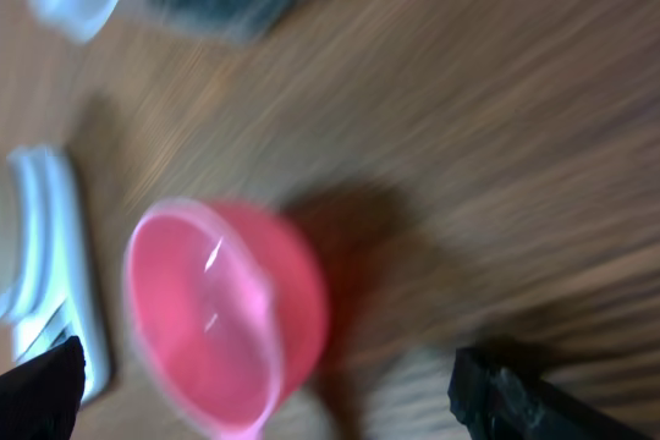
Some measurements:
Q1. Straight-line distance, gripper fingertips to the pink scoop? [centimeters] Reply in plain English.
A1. The pink scoop lies roughly 6.0 cm from the fingertips.

